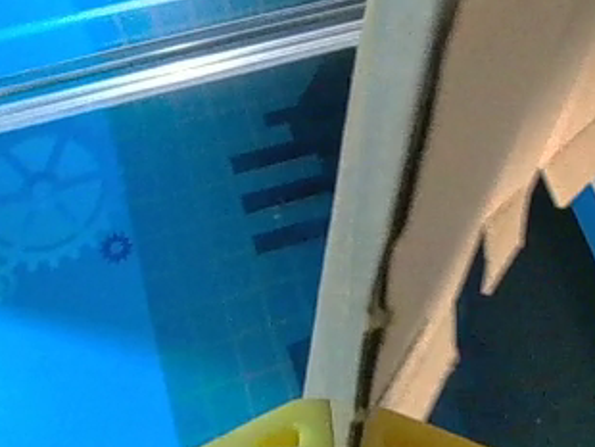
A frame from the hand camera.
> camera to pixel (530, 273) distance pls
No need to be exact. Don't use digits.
Seventy-one centimetres
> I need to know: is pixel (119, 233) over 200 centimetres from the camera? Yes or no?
No
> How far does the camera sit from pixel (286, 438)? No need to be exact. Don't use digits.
Eight centimetres
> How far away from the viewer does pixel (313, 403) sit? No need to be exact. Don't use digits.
Nine centimetres
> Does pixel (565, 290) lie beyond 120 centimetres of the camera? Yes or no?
No
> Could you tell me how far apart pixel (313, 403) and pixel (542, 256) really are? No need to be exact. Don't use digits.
Sixty-six centimetres
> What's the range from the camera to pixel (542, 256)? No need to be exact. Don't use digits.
Seventy-one centimetres
